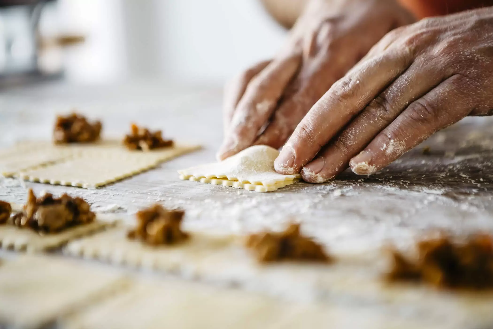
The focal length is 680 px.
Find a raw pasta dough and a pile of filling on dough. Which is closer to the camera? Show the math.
Raw pasta dough: at (99, 164), depth ≈ 42.4 cm
Pile of filling on dough: at (52, 213), depth ≈ 30.5 cm
Comparison: 30.5 < 42.4
Closer to the camera: pile of filling on dough
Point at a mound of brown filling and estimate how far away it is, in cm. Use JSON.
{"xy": [286, 246], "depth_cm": 27.2}
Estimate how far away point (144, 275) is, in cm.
26.9
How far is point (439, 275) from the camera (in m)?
0.247
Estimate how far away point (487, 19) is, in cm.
35.3
